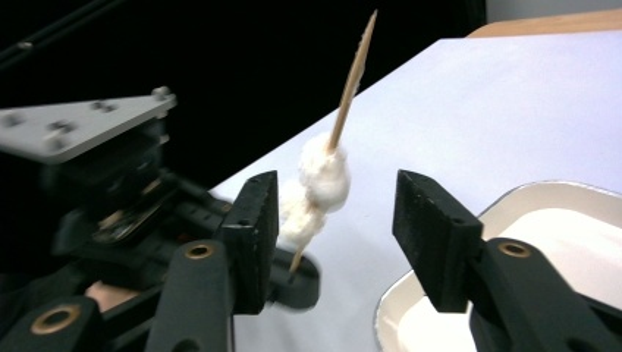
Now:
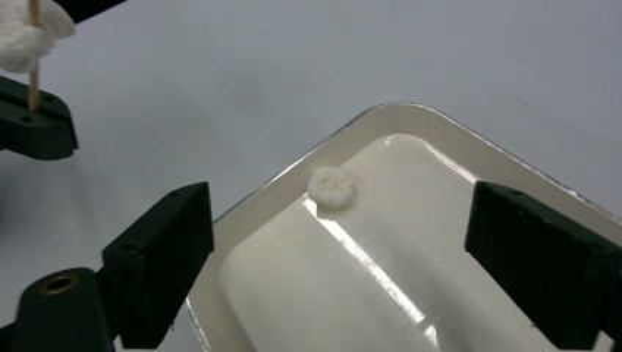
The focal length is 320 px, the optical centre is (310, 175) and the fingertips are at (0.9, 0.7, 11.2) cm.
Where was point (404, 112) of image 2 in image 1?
[548, 189]
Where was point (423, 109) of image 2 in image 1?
[566, 184]
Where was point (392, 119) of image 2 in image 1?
[538, 196]
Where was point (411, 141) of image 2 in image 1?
[562, 213]
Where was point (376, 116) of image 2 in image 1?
[521, 194]
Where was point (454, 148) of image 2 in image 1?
[612, 214]
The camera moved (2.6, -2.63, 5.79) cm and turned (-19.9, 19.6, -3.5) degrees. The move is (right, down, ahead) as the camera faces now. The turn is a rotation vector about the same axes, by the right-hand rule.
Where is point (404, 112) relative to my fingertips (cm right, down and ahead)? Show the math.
In image 1: (548, 189)
Lens distortion: small
With the camera's turn undone = (548, 189) rotated by (19.9, -19.6, 3.5) degrees = (415, 91)
Disparity in y = 91 - 112 = -21 px
Pixels from centre = 91 - 175 = -84 px
Depth = (focal length * move down - pixels from centre * move ahead) / disparity = (320 * (-2.63) - (-84) * 5.79) / (-21) = (-841.6 - (-486.36)) / (-21) = -355.24 / (-21) = 16.9 cm
Right of the camera = (x - centre x) * depth / focal length = (404 - 310) * 16.9 / 320 = 5.0 cm
Down from the camera = (y - centre y) * depth / focal length = (112 - 175) * 16.9 / 320 = -3.3 cm
Offset = (right, down, depth) - fingertips = (5.0, -3.3, 16.9) - (0.9, 0.7, 11.2) = (4.1, -4.0, 5.7) cm
Between the fingers? no
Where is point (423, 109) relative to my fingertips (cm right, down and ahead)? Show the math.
In image 1: (566, 184)
Lens distortion: small
With the camera's turn undone = (566, 184) rotated by (19.9, -19.6, 3.5) degrees = (429, 88)
Disparity in y = 88 - 109 = -21 px
Pixels from centre = 88 - 175 = -87 px
Depth = (focal length * move down - pixels from centre * move ahead) / disparity = (320 * (-2.63) - (-87) * 5.79) / (-21) = (-841.6 - (-503.73)) / (-21) = -337.87 / (-21) = 16.1 cm
Right of the camera = (x - centre x) * depth / focal length = (423 - 310) * 16.1 / 320 = 5.7 cm
Down from the camera = (y - centre y) * depth / focal length = (109 - 175) * 16.1 / 320 = -3.3 cm
Offset = (right, down, depth) - fingertips = (5.7, -3.3, 16.1) - (0.9, 0.7, 11.2) = (4.8, -4.0, 4.9) cm
Between the fingers? no
